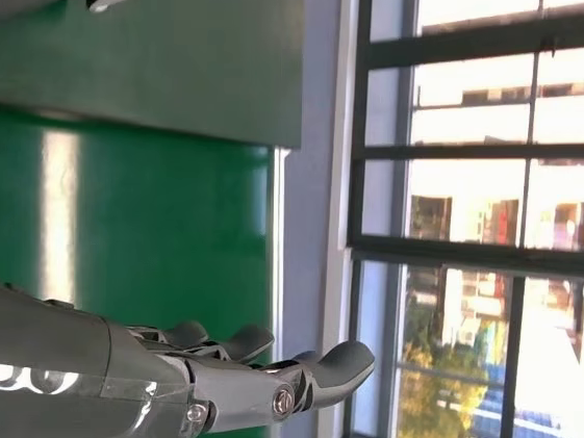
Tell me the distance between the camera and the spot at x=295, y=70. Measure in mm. 747
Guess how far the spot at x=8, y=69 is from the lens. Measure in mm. 327
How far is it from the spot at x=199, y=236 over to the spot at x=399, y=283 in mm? 2800
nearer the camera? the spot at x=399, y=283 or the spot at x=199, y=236 spot at x=199, y=236
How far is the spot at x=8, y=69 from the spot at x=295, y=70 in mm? 491
